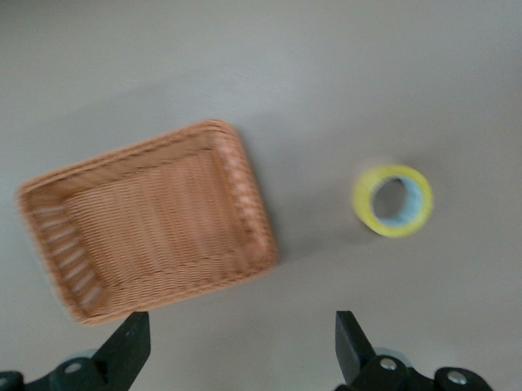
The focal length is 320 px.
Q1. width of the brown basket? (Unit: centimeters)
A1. 23.0 cm

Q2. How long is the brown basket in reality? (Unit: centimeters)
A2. 33.1 cm

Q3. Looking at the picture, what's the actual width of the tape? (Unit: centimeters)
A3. 12.1 cm

